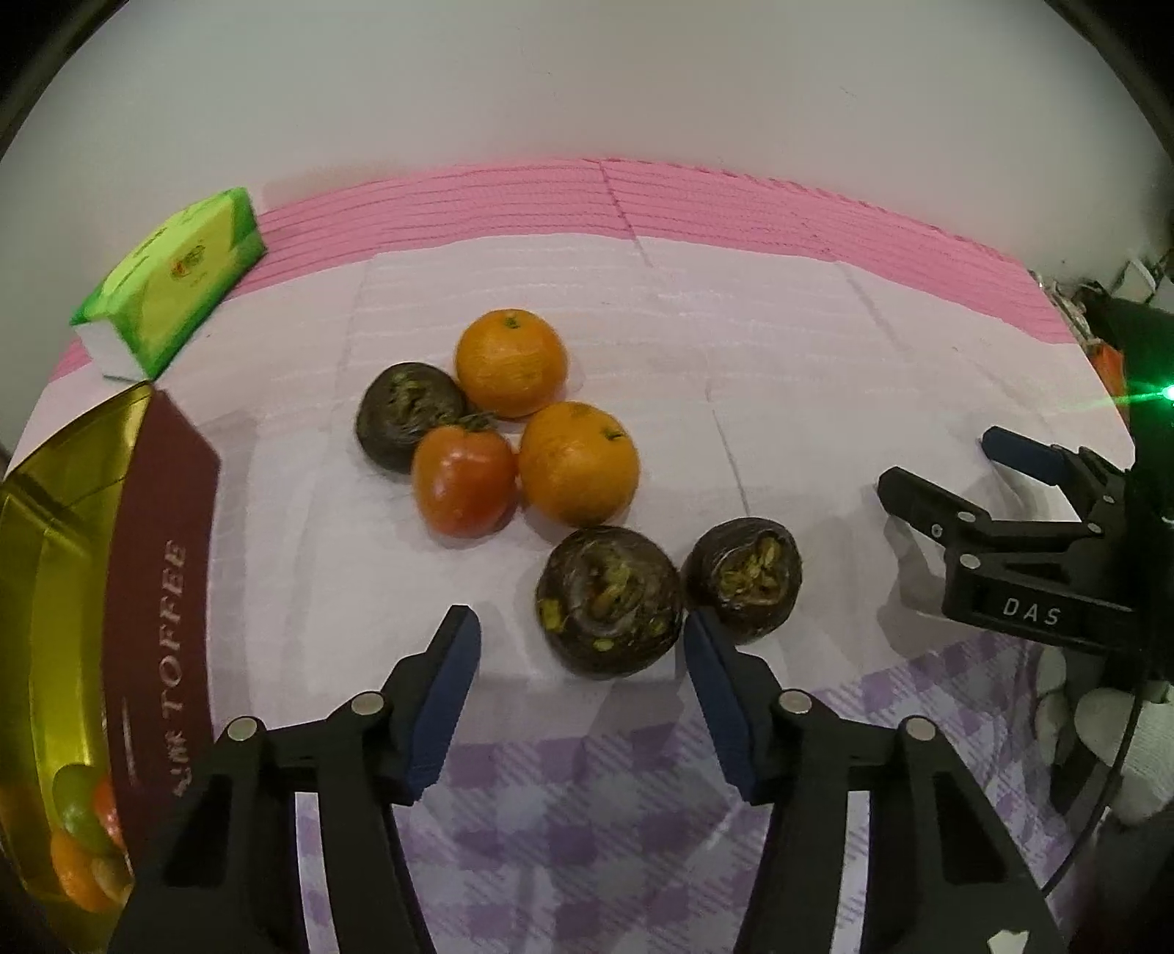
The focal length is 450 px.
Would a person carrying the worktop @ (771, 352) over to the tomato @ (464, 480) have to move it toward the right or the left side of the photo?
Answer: Left
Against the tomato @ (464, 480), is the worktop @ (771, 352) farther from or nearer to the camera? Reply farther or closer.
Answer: Farther
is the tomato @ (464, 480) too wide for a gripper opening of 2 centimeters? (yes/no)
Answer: Yes
